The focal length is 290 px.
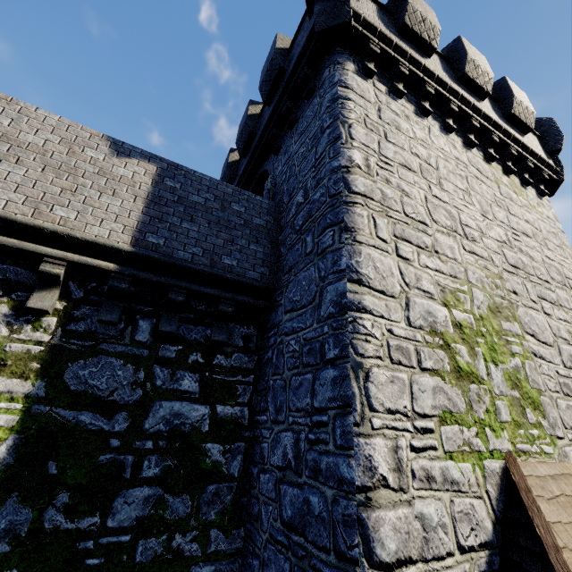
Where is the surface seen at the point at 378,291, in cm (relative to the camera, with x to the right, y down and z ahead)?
(140, 9, 432)

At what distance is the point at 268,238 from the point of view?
6.95m

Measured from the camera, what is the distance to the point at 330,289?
173 inches

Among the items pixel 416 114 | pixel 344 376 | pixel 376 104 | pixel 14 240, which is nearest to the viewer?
pixel 344 376

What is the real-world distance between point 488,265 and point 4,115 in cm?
999

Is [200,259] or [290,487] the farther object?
[200,259]

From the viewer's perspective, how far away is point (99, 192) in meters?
5.46

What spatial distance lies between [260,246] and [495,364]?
16.9ft

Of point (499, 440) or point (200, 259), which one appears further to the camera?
point (200, 259)

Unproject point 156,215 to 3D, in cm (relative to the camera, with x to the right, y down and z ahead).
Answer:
(-263, -143, 582)

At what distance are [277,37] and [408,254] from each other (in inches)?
361

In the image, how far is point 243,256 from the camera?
643cm

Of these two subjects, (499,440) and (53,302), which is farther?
(53,302)

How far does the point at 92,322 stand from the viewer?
16.6 ft

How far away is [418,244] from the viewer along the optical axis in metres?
5.33

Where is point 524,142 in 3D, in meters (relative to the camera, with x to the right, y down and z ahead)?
(8.15, -4.91, 9.79)

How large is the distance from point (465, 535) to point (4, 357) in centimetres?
675

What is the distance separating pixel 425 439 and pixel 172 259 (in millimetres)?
5079

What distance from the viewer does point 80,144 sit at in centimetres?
565

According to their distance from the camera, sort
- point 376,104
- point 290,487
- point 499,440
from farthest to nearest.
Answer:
point 376,104 > point 499,440 > point 290,487

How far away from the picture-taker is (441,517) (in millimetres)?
3355

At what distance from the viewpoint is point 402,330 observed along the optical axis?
13.9 feet

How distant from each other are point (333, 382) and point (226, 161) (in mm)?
12628
